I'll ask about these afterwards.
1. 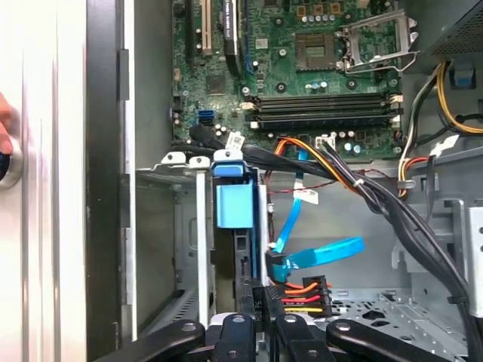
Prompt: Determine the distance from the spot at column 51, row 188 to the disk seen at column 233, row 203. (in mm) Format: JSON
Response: {"result_mm": 288}

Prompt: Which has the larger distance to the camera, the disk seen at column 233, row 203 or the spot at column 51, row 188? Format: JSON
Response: {"result": "spot at column 51, row 188"}

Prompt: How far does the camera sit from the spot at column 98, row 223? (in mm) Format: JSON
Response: {"result_mm": 170}

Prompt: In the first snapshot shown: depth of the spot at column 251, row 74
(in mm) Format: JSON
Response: {"result_mm": 327}

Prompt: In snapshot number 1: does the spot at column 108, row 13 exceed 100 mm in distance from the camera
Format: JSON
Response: {"result": true}

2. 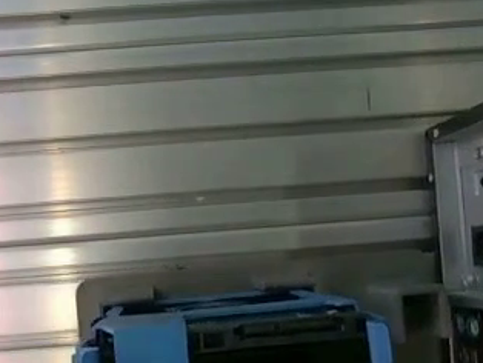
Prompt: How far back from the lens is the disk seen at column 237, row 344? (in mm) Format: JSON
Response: {"result_mm": 220}

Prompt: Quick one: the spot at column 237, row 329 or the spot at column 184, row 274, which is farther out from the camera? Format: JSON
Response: {"result": "spot at column 184, row 274"}

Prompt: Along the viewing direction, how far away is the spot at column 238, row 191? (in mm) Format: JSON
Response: {"result_mm": 386}

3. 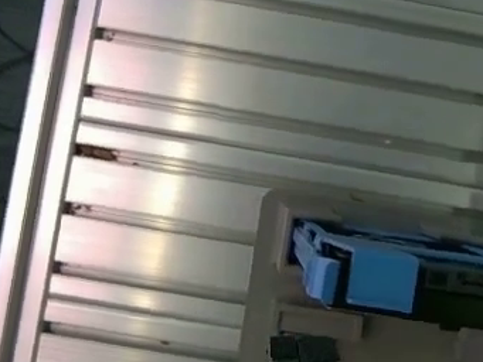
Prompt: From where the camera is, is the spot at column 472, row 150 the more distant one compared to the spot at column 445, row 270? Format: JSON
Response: {"result": true}

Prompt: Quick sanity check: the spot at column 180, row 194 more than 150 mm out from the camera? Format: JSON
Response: {"result": true}

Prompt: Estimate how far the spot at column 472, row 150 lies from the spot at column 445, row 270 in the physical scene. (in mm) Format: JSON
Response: {"result_mm": 181}

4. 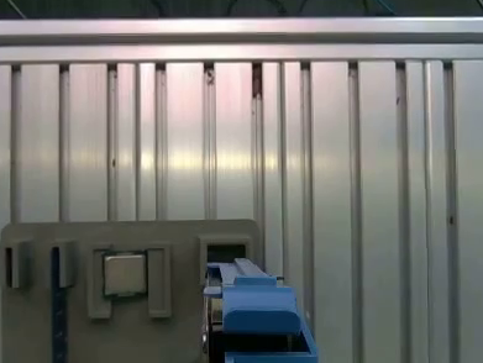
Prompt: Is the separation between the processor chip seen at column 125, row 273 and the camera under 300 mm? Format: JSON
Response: {"result": false}

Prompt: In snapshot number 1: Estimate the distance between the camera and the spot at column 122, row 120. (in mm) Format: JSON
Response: {"result_mm": 177}

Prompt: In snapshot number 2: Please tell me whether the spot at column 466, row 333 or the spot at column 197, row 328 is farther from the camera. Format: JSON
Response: {"result": "spot at column 466, row 333"}

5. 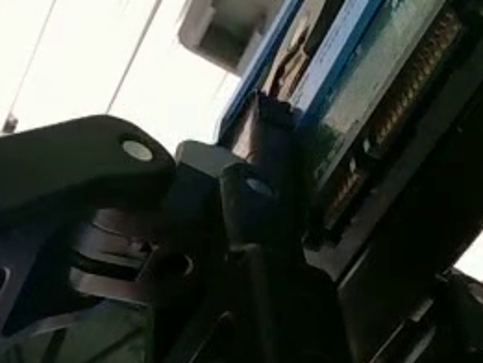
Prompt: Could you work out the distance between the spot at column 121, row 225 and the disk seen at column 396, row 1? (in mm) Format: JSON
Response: {"result_mm": 67}

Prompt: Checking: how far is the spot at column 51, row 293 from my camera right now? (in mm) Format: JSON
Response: {"result_mm": 104}

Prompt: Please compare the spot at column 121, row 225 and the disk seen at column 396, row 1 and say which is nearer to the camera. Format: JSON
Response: {"result": "spot at column 121, row 225"}

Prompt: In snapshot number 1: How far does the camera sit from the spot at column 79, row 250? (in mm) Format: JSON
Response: {"result_mm": 354}

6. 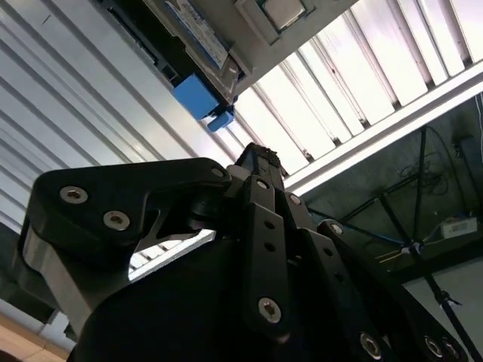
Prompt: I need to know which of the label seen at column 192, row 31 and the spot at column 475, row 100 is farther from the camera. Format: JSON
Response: {"result": "spot at column 475, row 100"}

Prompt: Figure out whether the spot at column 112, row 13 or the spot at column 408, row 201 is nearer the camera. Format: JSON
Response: {"result": "spot at column 112, row 13"}

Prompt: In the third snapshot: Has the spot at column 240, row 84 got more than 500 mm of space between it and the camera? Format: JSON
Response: {"result": false}

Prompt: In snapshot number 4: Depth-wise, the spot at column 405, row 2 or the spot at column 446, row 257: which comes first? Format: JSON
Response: {"result": "spot at column 446, row 257"}

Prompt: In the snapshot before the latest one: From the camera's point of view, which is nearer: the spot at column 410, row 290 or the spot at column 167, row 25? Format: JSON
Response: {"result": "spot at column 410, row 290"}

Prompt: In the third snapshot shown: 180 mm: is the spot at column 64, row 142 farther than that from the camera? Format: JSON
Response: {"result": true}

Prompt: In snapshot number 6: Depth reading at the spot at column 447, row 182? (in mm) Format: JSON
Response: {"result_mm": 1343}

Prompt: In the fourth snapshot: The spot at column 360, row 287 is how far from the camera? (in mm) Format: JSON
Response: {"result_mm": 405}

